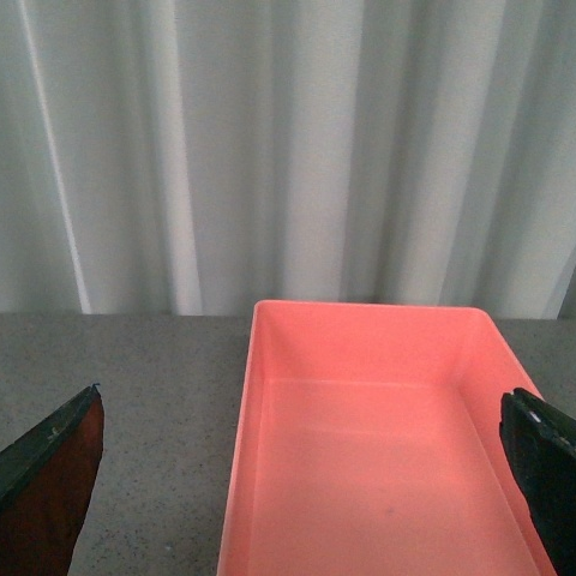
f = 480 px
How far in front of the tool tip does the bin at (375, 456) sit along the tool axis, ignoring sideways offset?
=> 241 mm
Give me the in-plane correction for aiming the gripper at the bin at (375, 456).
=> right by 106 mm / down by 294 mm
